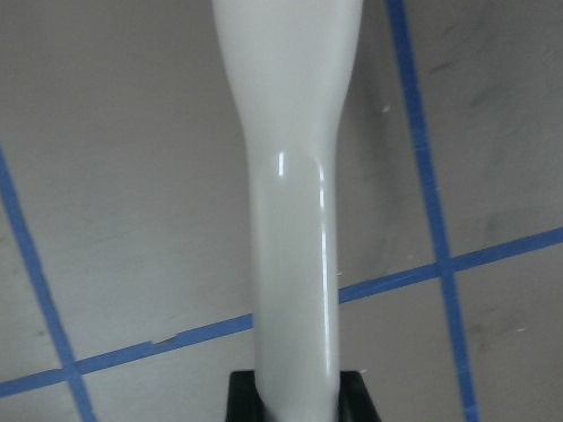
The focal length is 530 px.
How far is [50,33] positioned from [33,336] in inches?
7.14

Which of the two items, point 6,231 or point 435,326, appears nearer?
point 6,231

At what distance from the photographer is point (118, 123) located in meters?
0.296

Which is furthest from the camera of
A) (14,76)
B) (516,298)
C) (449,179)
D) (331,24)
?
(516,298)

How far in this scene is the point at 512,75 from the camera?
31.3cm

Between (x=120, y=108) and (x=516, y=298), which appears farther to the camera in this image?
(x=516, y=298)

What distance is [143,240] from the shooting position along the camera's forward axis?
0.312 m

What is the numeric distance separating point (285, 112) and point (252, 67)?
14mm

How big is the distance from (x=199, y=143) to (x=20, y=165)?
10.4 centimetres

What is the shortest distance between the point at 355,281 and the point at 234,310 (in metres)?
0.078

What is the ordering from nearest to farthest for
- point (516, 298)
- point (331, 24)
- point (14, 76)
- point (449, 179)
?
point (331, 24), point (14, 76), point (449, 179), point (516, 298)

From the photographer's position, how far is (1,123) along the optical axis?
0.950 ft

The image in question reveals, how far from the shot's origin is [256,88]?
0.432 feet

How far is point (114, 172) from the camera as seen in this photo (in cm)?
30.2

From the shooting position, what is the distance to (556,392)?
0.362 m

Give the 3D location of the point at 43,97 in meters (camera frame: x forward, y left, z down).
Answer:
(0.289, 0.134, -0.064)

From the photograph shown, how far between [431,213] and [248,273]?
118 mm

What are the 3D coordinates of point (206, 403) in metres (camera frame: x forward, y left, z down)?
(0.339, 0.049, 0.126)

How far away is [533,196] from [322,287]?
0.245 m

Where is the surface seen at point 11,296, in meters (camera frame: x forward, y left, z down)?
(0.311, 0.164, 0.052)

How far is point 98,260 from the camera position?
12.29 inches

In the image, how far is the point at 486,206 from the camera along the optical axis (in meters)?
0.329

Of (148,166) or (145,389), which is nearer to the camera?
(148,166)
